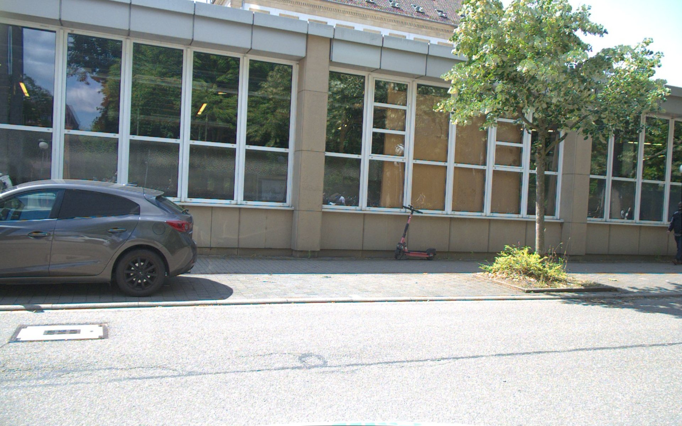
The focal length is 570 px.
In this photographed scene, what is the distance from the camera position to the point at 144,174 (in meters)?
11.7

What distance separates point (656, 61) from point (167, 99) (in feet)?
79.0

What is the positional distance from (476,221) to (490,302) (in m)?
5.39

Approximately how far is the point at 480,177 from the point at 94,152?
914 cm

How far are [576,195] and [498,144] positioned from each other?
8.54 ft

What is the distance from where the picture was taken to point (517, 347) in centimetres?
625

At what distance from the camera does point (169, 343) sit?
565cm

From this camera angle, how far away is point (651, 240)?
55.4ft

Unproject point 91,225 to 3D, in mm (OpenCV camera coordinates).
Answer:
(-3358, 203, 7541)

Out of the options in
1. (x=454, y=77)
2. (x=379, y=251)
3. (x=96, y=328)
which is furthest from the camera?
(x=379, y=251)

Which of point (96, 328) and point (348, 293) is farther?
point (348, 293)

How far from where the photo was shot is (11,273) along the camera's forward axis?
281 inches

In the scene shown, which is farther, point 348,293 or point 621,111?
point 621,111

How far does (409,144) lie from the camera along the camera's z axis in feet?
45.5

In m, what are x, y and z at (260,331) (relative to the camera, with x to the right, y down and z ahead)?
(-0.97, 1.31, 6.42)

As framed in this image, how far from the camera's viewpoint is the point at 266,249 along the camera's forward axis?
494 inches

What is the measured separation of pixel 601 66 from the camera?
397 inches

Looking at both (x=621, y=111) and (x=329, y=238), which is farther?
(x=329, y=238)

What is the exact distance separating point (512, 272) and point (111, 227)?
24.6 ft

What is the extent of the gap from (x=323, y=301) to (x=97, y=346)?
3.51m

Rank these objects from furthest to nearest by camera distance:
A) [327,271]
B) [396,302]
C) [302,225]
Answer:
[302,225] → [327,271] → [396,302]

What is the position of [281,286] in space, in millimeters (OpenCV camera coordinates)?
(-1051, 1182, 9212)

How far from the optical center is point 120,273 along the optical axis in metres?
7.66
